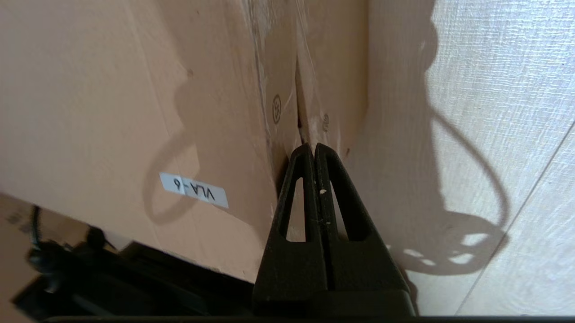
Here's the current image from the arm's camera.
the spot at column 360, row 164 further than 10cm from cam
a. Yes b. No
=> a
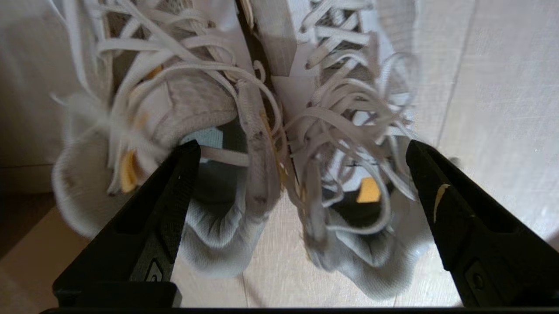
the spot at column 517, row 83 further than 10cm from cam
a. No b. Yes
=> b
